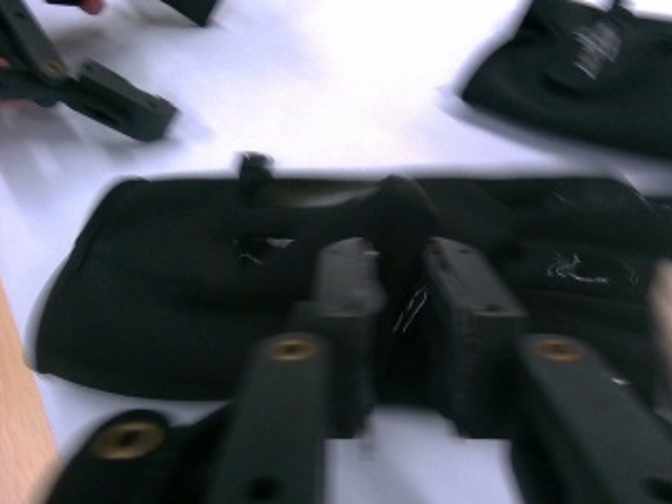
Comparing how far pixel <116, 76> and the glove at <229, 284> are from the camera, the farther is pixel <116, 76>.
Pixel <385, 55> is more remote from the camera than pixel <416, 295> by 119mm.
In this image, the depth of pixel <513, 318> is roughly 71mm.
